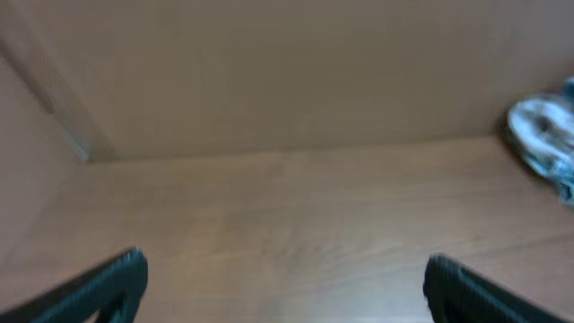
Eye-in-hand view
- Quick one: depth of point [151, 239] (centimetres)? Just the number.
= 53.0
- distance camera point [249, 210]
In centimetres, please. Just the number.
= 56.1
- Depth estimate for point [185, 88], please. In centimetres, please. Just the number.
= 56.7
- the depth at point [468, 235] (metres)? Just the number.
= 0.483
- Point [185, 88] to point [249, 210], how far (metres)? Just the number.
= 0.268
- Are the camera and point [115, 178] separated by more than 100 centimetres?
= No.
